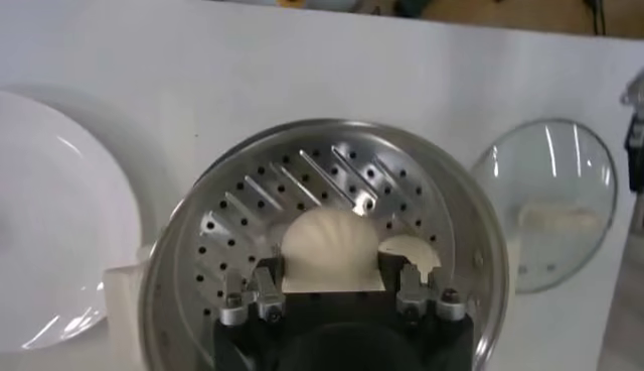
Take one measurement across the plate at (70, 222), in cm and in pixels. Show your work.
Physical size ~ 27.3 cm
Opposite edges: (70, 120), (70, 337)
Apparent size = 337 - 120 = 217 px
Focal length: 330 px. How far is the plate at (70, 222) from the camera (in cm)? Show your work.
Depth = focal length * physical size / apparent size = 330 * 27.3 / 217 = 41.5 cm
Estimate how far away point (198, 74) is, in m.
0.41
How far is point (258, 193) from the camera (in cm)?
30.2
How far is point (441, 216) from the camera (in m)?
0.34
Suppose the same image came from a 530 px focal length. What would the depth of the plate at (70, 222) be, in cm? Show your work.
Depth = focal length * physical size / apparent size = 530 * 27.3 / 217 = 66.7 cm
